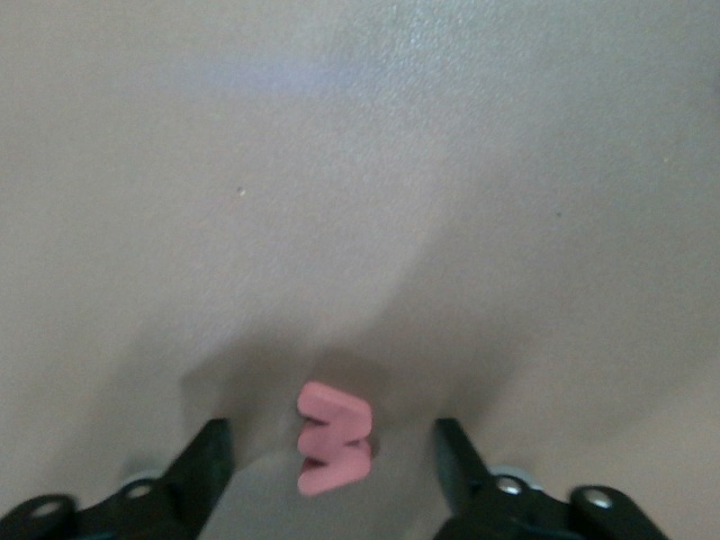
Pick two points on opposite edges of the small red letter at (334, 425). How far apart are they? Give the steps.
Physical size ≈ 3.2 cm
Endpoints: (334, 387), (334, 487)
Apparent size = 487 − 387 = 100 px
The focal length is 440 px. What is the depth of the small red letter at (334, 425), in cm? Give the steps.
Distance = focal length × physical size ÷ apparent size = 440 × 3.2 ÷ 100 = 14.1 cm
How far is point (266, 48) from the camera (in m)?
0.131
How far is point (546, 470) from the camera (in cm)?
14.7
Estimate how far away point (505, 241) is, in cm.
13.7
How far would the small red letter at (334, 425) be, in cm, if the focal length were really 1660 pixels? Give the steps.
Distance = focal length × physical size ÷ apparent size = 1660 × 3.2 ÷ 100 = 53.1 cm
